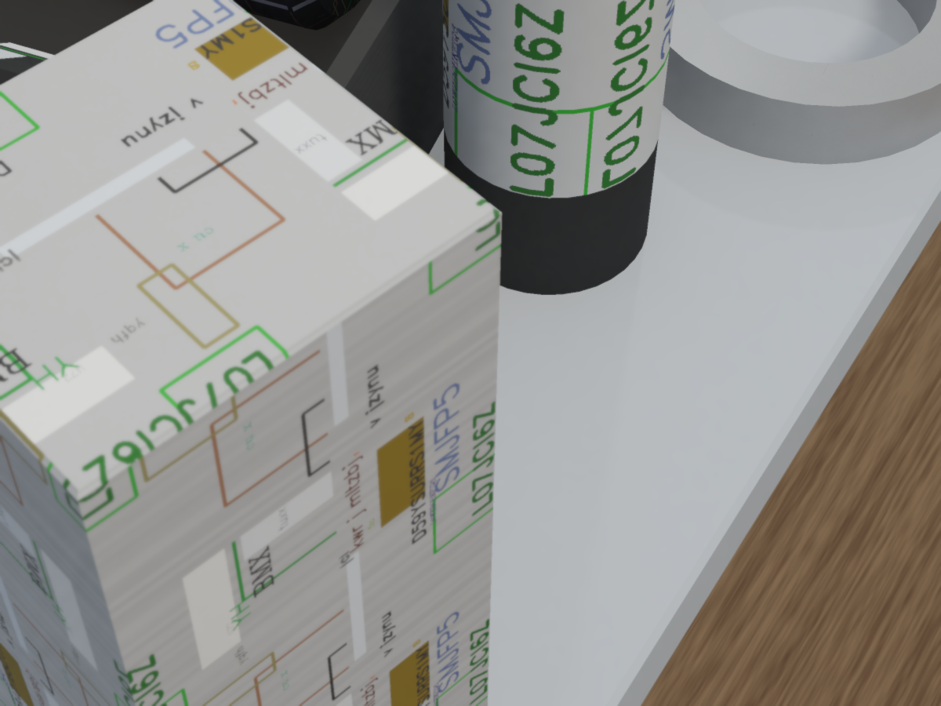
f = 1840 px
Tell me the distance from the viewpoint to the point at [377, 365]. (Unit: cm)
25.9 cm
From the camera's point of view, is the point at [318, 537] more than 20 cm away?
yes
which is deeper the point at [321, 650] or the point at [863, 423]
the point at [863, 423]
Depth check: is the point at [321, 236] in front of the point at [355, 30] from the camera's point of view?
yes
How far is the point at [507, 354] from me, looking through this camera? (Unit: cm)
51.1 cm
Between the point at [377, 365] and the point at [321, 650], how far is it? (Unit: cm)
6.4 cm
